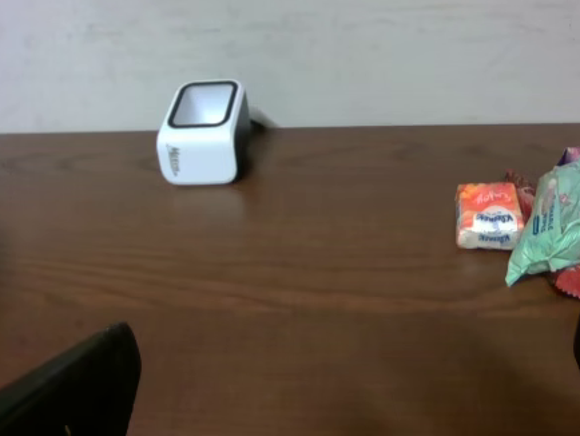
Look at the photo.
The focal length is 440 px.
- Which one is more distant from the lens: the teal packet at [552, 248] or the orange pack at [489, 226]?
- The orange pack
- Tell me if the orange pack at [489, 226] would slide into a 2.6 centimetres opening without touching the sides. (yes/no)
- No
